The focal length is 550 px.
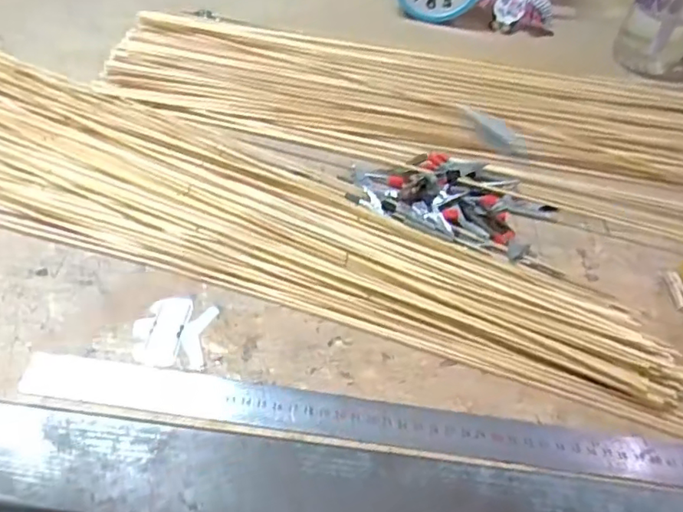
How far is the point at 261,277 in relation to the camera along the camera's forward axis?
1.345ft

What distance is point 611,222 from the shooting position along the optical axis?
19.66 inches

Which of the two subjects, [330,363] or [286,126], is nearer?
[330,363]

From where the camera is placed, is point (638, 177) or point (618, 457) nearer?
point (618, 457)

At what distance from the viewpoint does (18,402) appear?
33.5cm

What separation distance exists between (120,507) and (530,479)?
0.778ft

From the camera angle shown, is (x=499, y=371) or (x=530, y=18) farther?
(x=530, y=18)

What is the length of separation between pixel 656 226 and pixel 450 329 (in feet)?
0.804

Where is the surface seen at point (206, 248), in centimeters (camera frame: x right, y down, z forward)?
(-10.4, -0.6, 41.8)

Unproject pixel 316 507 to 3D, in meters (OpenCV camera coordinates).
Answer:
(-0.014, 0.141, 0.312)

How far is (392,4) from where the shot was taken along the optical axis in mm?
744

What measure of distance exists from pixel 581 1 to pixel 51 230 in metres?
0.782

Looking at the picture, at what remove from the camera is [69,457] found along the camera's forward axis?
31.4cm

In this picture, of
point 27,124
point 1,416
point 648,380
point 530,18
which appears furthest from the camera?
point 530,18

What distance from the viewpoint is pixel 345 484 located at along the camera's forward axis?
322mm

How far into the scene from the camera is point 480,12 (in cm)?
73.1

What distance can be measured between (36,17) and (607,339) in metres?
0.678

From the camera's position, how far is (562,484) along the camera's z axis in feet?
1.107

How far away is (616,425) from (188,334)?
0.290 m

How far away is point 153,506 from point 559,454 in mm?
244

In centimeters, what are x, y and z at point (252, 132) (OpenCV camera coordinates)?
(-8.6, -11.9, 52.3)

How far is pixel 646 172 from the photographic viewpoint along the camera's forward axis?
0.538m

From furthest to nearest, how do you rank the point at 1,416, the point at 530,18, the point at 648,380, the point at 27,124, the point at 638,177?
the point at 530,18
the point at 638,177
the point at 27,124
the point at 648,380
the point at 1,416
